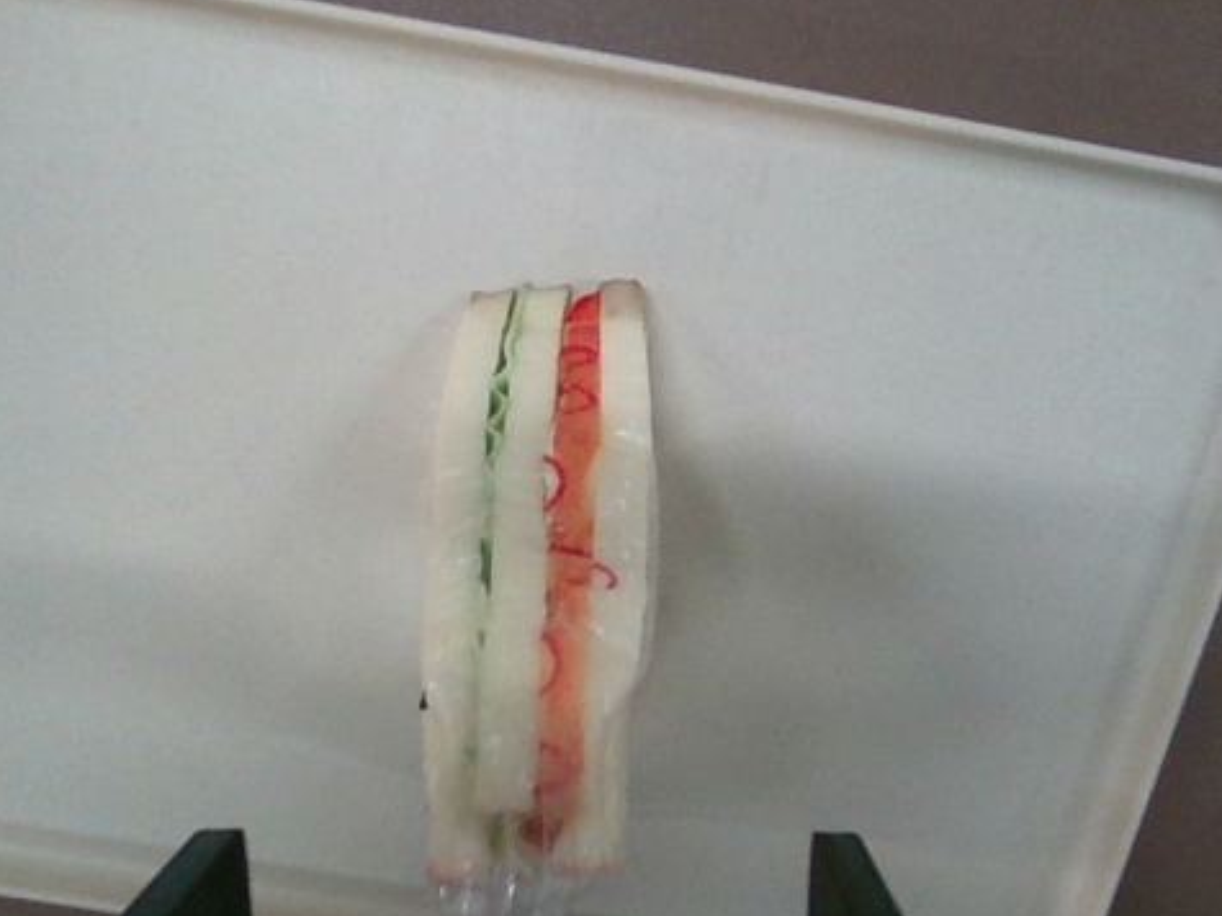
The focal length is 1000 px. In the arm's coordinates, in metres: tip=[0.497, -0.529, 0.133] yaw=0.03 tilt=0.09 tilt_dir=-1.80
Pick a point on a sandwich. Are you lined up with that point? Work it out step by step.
Sandwich: at (544, 582)
Going straight down, the gripper lands at: (554, 743)
Offset right in the image ≈ -0.002 m
Offset up in the image ≈ 0.029 m
Image right, in the arm's axes = (cos(yaw), sin(yaw)) = (cos(0.03), sin(0.03)) = (1.000, 0.030)
Image up, in the arm's axes = (-sin(yaw), cos(yaw)) = (-0.030, 1.000)
Move = offset right × image right + offset up × image up = -0.002 × (1.000, 0.030) + 0.029 × (-0.030, 1.000) = (-0.003, 0.029) m
Goal = tip + move = (0.497, -0.529) + (-0.003, 0.029) = (0.494, -0.500) m
Length of the move = √((-0.003)² + 0.029²) = 0.029 m
Lined up (within 0.02 m)? 0.029 ≥ 0.02, so no
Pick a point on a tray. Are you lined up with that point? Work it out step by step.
Tray: at (142, 235)
Going straight down, the gripper lands at: (554, 743)
Offset right in the image ≈ -0.113 m
Offset up in the image ≈ 0.102 m
Image right, in the arm's axes = (cos(yaw), sin(yaw)) = (cos(0.03), sin(0.03)) = (1.000, 0.030)
Image up, in the arm's axes = (-sin(yaw), cos(yaw)) = (-0.030, 1.000)
Move = offset right × image right + offset up × image up = -0.113 × (1.000, 0.030) + 0.102 × (-0.030, 1.000) = (-0.116, 0.099) m
Goal = tip + move = (0.497, -0.529) + (-0.116, 0.099) = (0.381, -0.430) m
Length of the move = √((-0.116)² + 0.099²) = 0.153 m
Lined up (within 0.02 m)? 0.153 ≥ 0.02, so no
